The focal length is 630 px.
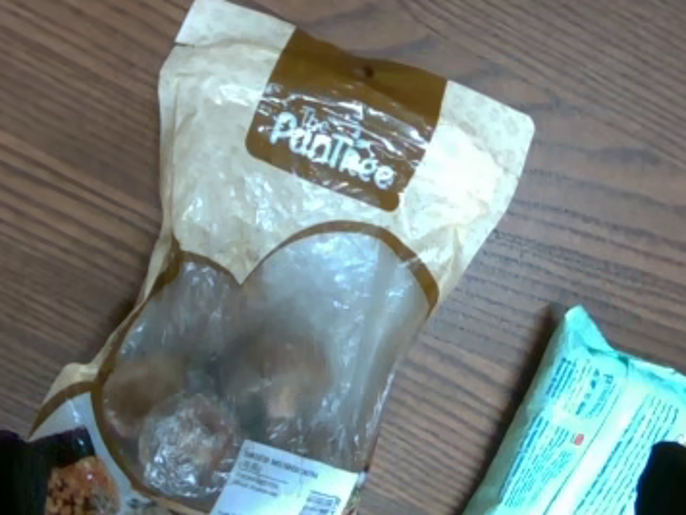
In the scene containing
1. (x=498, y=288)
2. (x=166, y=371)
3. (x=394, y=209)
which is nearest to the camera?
(x=166, y=371)

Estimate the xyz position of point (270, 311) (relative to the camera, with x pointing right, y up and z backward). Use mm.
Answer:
(-28, -21, -242)

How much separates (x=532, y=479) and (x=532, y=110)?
0.520ft

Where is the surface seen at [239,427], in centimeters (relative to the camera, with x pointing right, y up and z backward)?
(-3.8, -6.2, -23.1)

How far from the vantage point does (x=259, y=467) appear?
23.3cm

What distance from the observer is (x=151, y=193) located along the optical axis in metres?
0.266

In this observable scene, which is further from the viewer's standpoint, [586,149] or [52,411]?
[586,149]

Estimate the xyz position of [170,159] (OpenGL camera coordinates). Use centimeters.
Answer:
(-6.6, 3.8, -23.9)

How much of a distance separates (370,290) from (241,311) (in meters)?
0.053

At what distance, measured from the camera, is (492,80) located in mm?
278

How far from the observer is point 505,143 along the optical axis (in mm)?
269

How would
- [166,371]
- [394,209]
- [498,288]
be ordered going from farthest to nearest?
[498,288], [394,209], [166,371]

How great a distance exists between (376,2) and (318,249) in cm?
11.3

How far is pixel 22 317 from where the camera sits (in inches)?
10.32

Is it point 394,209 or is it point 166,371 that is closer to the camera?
point 166,371

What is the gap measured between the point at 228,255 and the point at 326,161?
0.054 meters

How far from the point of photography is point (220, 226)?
238mm

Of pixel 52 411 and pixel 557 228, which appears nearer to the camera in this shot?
pixel 52 411

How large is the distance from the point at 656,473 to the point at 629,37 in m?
0.246

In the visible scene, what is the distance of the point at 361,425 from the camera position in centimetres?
25.1

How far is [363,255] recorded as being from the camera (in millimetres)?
255

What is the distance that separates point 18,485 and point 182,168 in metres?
0.160

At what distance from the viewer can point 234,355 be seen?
0.773ft
